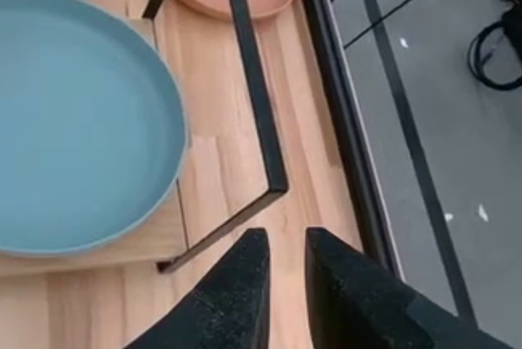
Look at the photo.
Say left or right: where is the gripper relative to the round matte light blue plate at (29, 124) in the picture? Right
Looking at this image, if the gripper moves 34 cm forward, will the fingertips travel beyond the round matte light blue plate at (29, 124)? Yes
